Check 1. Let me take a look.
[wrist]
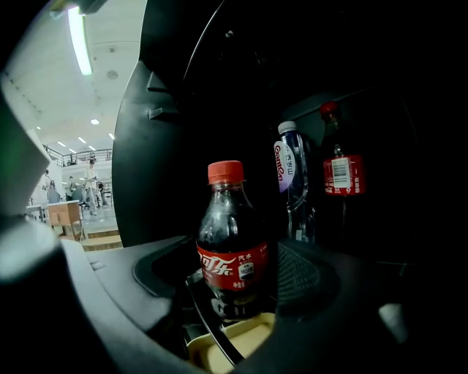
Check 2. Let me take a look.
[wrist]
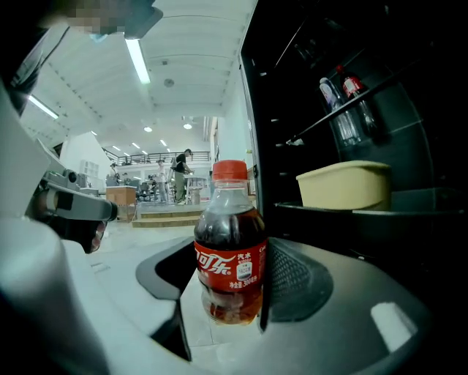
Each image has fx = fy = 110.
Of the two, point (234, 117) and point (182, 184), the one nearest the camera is point (234, 117).
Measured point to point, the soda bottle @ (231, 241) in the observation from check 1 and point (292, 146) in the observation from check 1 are 0.148 m apart.
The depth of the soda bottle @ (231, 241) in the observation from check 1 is 0.072 m.
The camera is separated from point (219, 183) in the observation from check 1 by 0.088 m.
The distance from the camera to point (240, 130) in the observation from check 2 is 1.689 m.
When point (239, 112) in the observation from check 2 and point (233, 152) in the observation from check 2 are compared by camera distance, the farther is point (233, 152) in the observation from check 2.
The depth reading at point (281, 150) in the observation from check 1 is 0.149 m.
